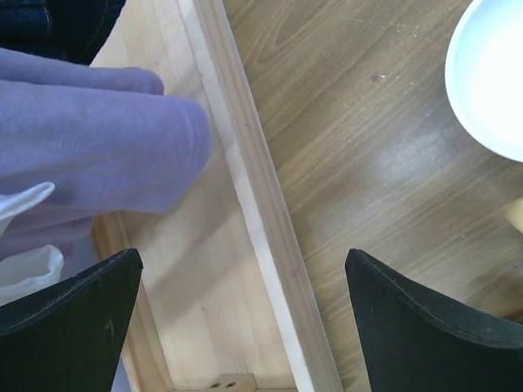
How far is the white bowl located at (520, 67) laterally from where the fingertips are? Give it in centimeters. 18 centimeters right or so.
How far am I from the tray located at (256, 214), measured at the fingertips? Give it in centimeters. My estimate: 17 centimeters.
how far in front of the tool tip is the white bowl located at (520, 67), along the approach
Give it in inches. The white bowl located at (520, 67): 6 inches.
